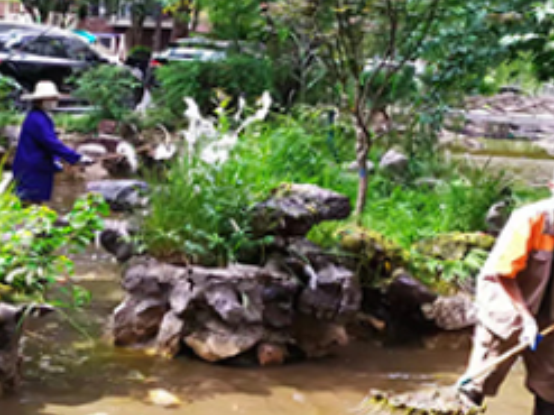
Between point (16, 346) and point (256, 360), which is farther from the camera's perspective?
point (256, 360)

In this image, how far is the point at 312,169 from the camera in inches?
341

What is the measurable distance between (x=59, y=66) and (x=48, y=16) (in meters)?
12.6

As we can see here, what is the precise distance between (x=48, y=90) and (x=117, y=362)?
2.58 metres

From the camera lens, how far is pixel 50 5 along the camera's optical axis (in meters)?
30.4

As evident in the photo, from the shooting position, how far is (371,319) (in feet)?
24.9

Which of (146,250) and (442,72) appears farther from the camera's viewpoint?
(442,72)

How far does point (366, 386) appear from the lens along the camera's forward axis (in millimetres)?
6423

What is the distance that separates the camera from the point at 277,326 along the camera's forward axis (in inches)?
268

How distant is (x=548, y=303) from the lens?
5.39 meters

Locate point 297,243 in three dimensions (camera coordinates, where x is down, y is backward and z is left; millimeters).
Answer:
(257, -7104, -137)

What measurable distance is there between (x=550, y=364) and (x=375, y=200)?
3.85 m

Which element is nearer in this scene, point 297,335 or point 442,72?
point 297,335

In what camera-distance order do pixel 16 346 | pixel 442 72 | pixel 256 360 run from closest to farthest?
pixel 16 346
pixel 256 360
pixel 442 72

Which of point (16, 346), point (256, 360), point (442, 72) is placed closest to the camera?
point (16, 346)

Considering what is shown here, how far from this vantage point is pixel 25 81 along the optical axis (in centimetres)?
2000

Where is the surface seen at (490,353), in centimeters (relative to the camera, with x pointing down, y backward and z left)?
(78, -538, -113)

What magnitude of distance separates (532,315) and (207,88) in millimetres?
11442

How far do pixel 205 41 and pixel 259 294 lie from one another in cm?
1080

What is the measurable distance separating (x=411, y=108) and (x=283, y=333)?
5.44m

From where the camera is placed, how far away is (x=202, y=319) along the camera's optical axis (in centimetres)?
662

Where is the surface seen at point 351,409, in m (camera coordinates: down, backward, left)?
(1.19, -5.90, -0.43)

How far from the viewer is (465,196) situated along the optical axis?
8.77 metres
